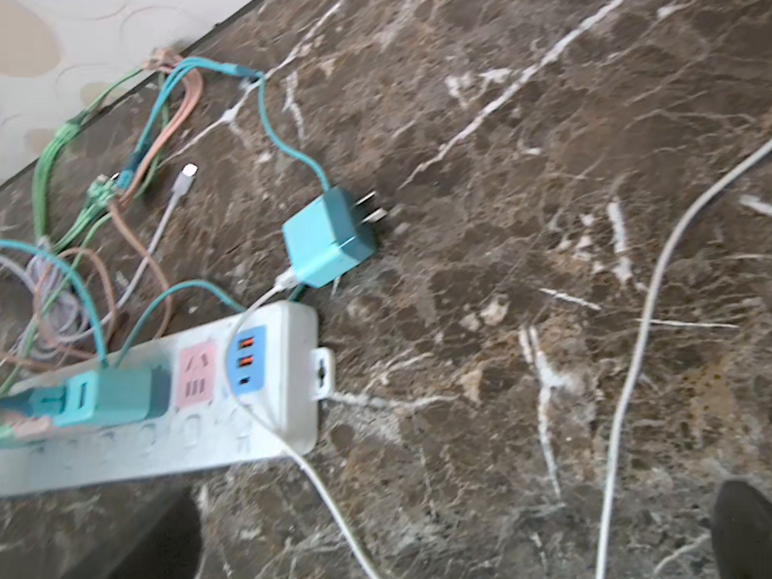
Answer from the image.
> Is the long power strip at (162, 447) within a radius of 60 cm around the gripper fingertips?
yes
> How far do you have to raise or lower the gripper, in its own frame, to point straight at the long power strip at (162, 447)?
down 17.3 cm
